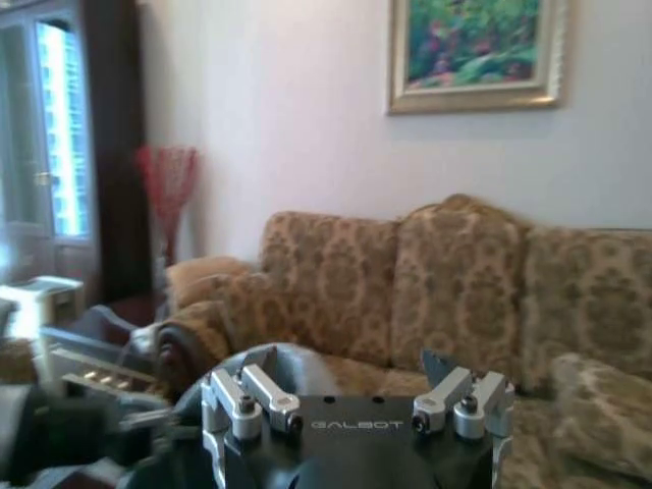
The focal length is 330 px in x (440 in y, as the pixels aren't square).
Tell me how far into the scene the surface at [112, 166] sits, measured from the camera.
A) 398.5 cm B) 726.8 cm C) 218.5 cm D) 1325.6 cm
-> C
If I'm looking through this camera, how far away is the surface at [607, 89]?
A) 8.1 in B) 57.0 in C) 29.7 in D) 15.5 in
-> B
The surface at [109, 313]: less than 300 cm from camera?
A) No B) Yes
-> B
